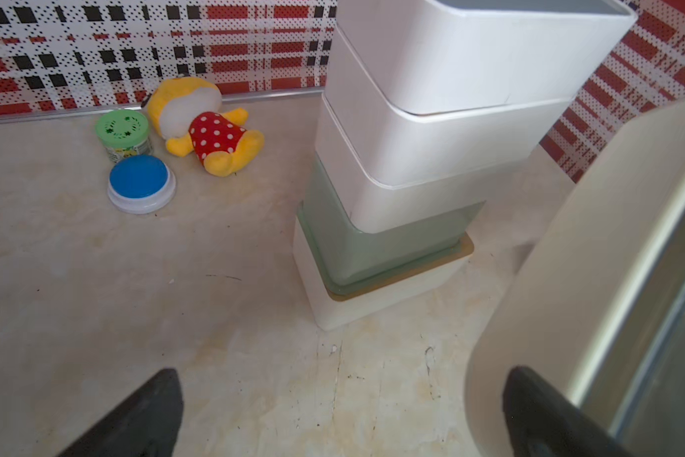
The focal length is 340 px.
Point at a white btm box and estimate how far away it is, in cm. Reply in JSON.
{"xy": [471, 23], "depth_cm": 17.0}
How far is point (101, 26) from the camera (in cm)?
52.0
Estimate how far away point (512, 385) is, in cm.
9.1
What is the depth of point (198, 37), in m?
0.595
